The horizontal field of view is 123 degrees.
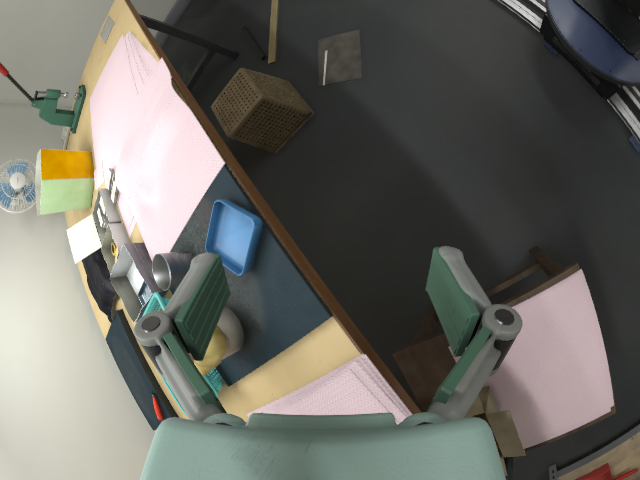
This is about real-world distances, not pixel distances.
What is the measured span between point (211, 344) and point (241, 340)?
0.271 ft

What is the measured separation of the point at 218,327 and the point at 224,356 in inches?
2.37

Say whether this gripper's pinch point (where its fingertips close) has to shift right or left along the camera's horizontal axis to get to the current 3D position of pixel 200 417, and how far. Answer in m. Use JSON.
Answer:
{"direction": "left", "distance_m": 0.037}

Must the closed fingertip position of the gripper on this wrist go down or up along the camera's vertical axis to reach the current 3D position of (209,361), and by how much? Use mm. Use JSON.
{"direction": "down", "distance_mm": 158}

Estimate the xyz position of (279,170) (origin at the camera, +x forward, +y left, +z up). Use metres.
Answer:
(1.310, 0.183, 0.314)

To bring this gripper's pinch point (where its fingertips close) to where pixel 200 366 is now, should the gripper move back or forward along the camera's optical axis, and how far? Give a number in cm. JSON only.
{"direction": "forward", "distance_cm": 24.4}

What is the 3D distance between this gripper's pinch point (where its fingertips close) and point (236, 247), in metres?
0.329

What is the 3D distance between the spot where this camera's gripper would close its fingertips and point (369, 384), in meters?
0.289

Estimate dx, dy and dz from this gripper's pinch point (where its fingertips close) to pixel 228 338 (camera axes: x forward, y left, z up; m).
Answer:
(0.290, 0.144, -0.137)

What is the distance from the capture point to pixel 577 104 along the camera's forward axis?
0.670 metres

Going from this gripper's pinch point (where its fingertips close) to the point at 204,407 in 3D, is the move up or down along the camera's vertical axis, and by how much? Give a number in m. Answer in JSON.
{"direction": "down", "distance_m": 0.033}

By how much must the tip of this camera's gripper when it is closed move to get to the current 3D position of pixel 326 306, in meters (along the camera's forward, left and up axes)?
(0.246, -0.005, -0.072)

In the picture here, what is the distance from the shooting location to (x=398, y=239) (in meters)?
1.080

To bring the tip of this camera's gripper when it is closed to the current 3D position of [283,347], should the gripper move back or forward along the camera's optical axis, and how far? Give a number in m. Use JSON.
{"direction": "forward", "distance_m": 0.285}

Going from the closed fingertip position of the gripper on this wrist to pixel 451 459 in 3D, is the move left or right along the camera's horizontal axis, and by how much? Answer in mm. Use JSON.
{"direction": "right", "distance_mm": 21}

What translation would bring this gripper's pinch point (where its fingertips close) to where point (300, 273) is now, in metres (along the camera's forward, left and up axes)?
(0.256, 0.029, -0.030)

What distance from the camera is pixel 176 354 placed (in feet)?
0.264

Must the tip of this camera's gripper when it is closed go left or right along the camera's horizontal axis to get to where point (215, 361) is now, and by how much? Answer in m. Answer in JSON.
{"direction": "left", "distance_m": 0.152}

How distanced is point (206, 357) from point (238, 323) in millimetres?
88

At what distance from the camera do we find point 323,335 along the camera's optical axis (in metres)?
0.392
